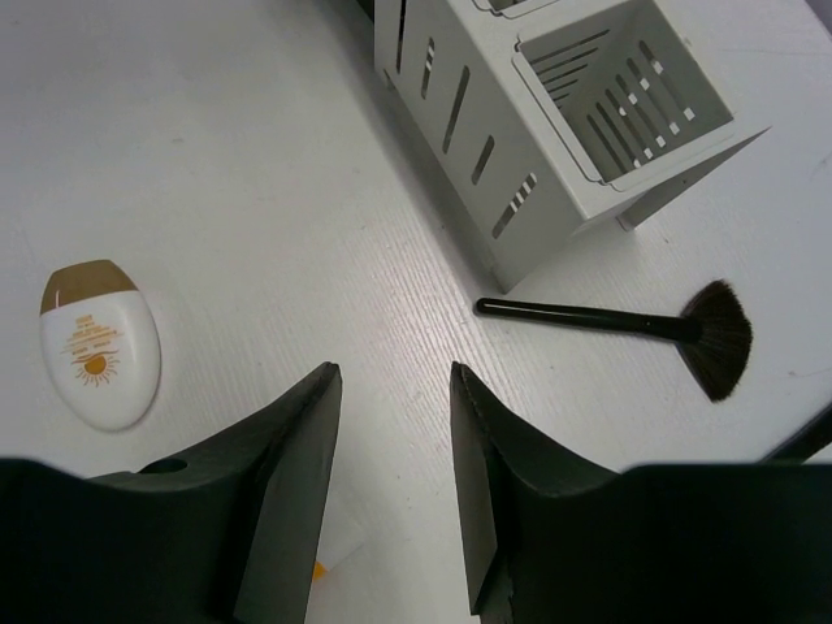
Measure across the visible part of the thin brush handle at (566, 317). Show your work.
Actual size: about 15.1 cm
Edges: (476, 307), (700, 332)
Size in pixels = sqrt((700 - 476)^2 + (332 - 307)^2) = 225 px
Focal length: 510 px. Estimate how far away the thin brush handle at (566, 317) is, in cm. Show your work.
Depth = focal length * actual size / size in pixels = 510 * 15.1 / 225 = 34.2 cm
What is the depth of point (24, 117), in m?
0.337
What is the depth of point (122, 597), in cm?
4.6
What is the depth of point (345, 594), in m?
0.293
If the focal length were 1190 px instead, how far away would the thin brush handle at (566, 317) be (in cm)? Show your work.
Depth = focal length * actual size / size in pixels = 1190 * 15.1 / 225 = 79.9 cm
